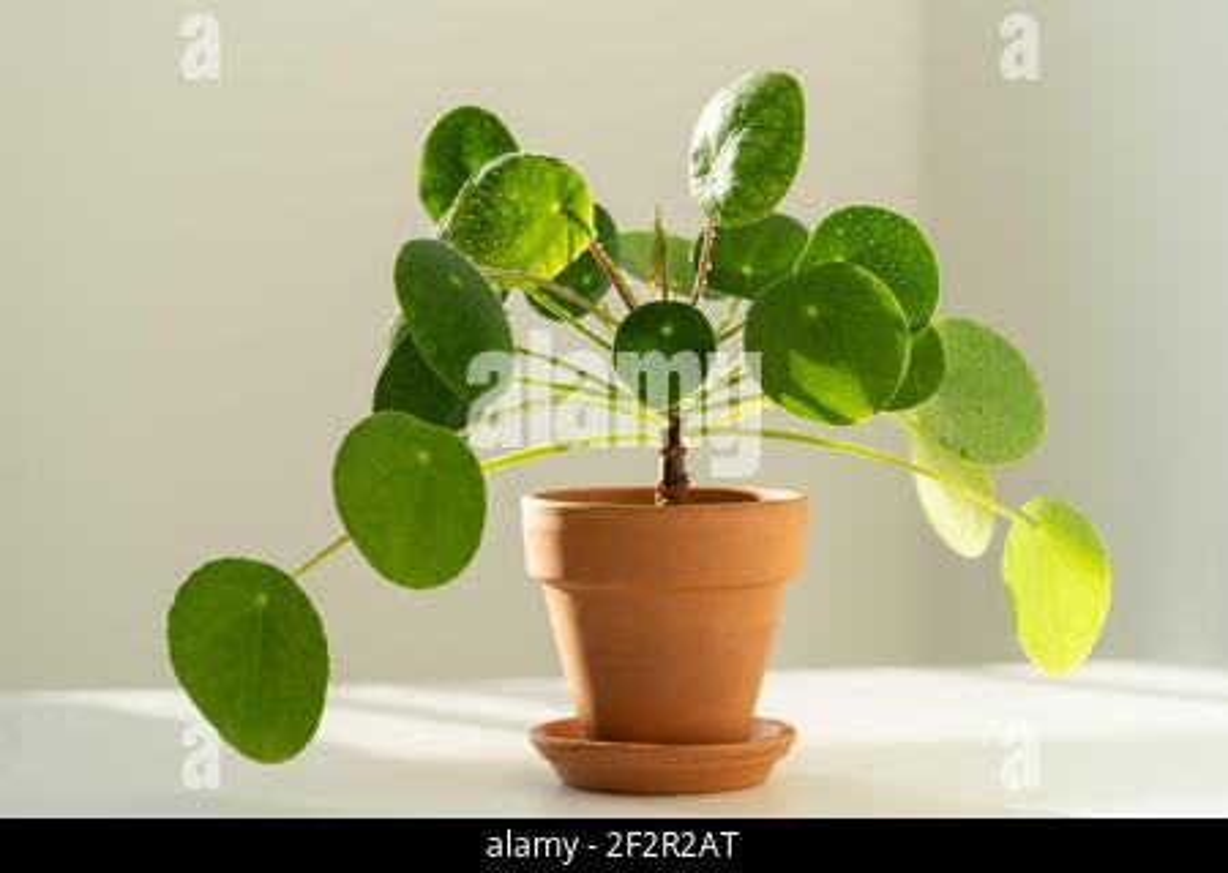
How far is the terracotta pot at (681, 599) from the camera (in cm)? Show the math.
Opposite edges: (522, 542), (805, 542)
Actual size ≈ 10.8 cm
Size in pixels = 805 - 522 = 283 px
Focal length ≈ 3120 px
Depth = focal length * actual size / size in pixels = 3120 * 10.8 / 283 = 119.1 cm
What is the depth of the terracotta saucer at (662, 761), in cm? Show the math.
Opposite edges: (529, 737), (796, 737)
Actual size ≈ 10.2 cm
Size in pixels = 796 - 529 = 267 px
Depth = focal length * actual size / size in pixels = 3120 * 10.2 / 267 = 119.2 cm
